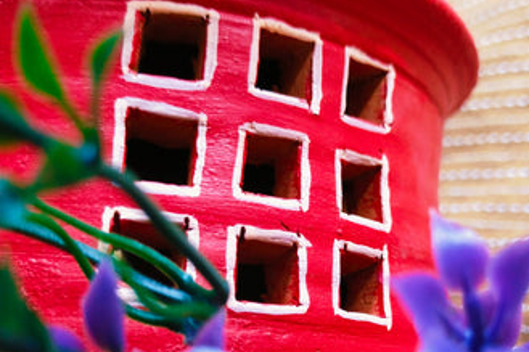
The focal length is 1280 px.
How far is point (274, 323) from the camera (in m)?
0.360
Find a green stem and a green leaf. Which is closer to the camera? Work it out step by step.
Green stem: pixel (166, 229), depth ≈ 24.6 cm
Green leaf: pixel (37, 60), depth ≈ 22.1 cm
Compare the depths: 22.1 < 24.6
Closer to the camera: green leaf
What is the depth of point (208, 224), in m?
0.357
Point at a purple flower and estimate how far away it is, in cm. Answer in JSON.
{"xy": [478, 338], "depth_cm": 24.9}
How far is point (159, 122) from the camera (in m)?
0.369
